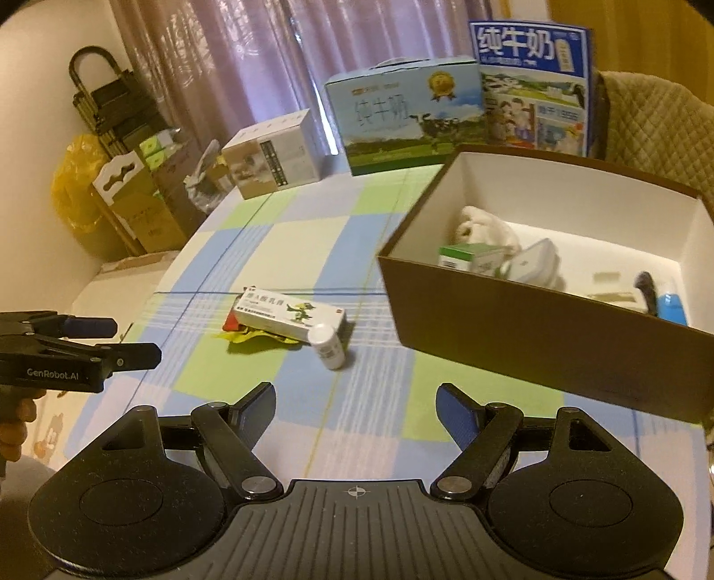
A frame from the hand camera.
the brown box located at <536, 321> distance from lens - 21.8 cm
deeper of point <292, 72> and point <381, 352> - Point <292, 72>
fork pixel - No fork in view
